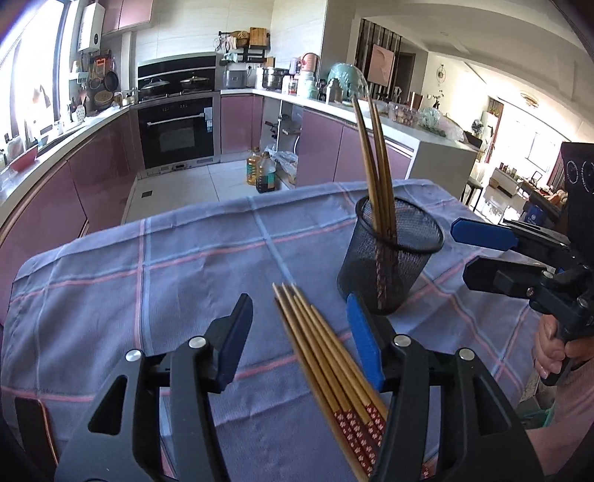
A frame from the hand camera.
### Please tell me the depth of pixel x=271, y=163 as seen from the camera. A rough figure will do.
6 ft.

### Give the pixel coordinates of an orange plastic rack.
Not found.

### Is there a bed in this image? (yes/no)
No.

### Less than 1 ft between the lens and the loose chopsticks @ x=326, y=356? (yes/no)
Yes.

